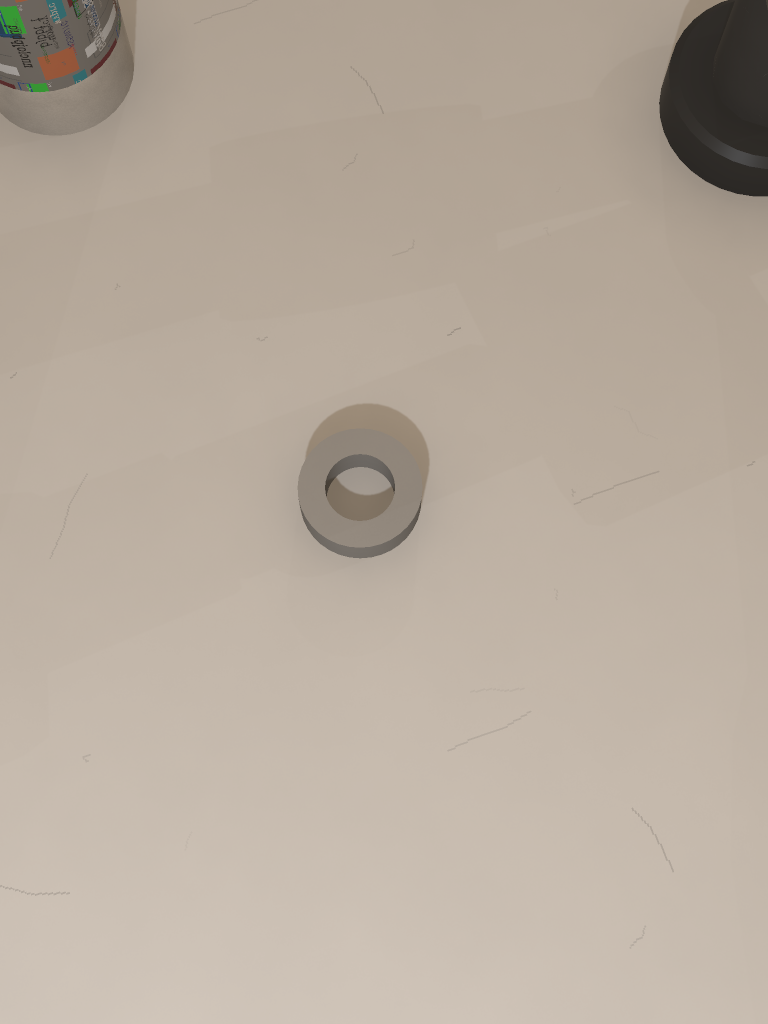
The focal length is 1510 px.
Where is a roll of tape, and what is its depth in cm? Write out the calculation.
Position in the image: (347, 457)
Edges: (360, 428), (360, 557)
Size in the image = 557 - 428 = 129 px
Actual size ≈ 6.0 cm
Distance = focal length * actual size / size in the image = 1510 * 6.0 / 129 = 70.2 cm
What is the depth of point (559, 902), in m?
0.655
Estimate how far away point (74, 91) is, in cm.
72.9
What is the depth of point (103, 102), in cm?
75.1
